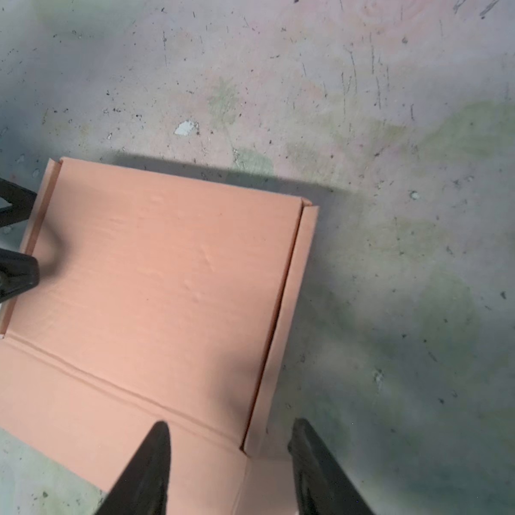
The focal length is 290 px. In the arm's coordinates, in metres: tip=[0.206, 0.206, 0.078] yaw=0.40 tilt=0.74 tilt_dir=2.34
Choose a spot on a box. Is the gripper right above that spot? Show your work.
Box: pixel (164, 289)
Spot straight below the gripper: (243, 415)
Offset right in the image ≈ -0.036 m
Offset up in the image ≈ 0.050 m
Image right, in the arm's axes = (cos(yaw), sin(yaw)) = (cos(0.40), sin(0.40)) = (0.921, 0.389)
Image up, in the arm's axes = (-sin(yaw), cos(yaw)) = (-0.389, 0.921)
Move = offset right × image right + offset up × image up = -0.036 × (0.921, 0.389) + 0.050 × (-0.389, 0.921) = (-0.053, 0.032) m
Goal = tip + move = (0.206, 0.206) + (-0.053, 0.032) = (0.153, 0.238) m
Distance to move = √((-0.053)² + 0.032²) = 0.062 m
Lined up (within 0.02 m)? 0.062 ≥ 0.02, so no
